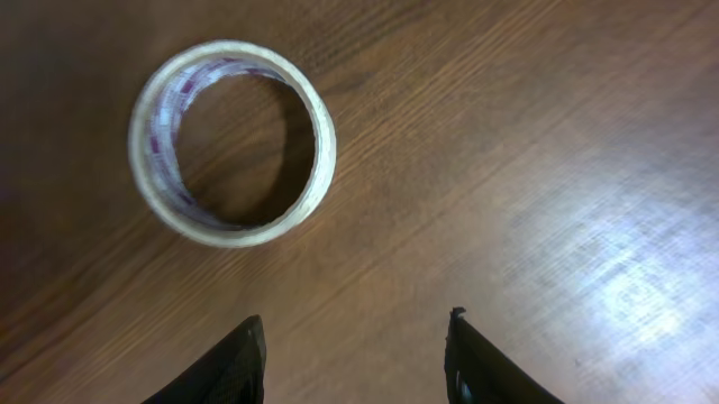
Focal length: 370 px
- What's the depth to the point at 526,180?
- 0.180 meters.
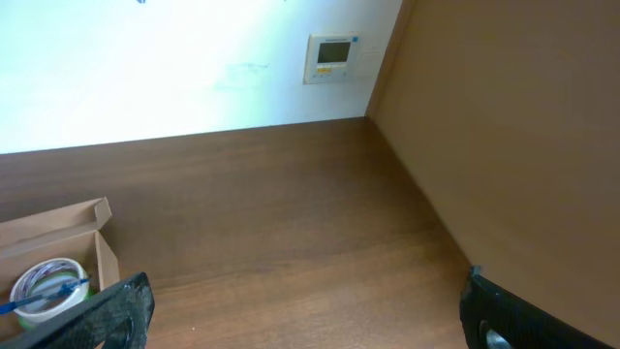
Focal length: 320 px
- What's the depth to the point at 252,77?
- 0.766 meters.
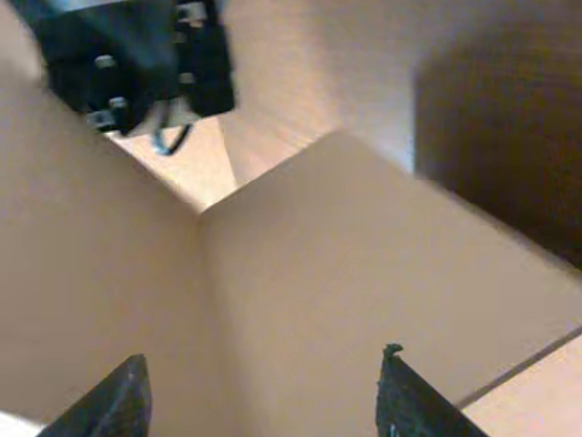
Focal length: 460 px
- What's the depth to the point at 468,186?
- 0.251 meters.
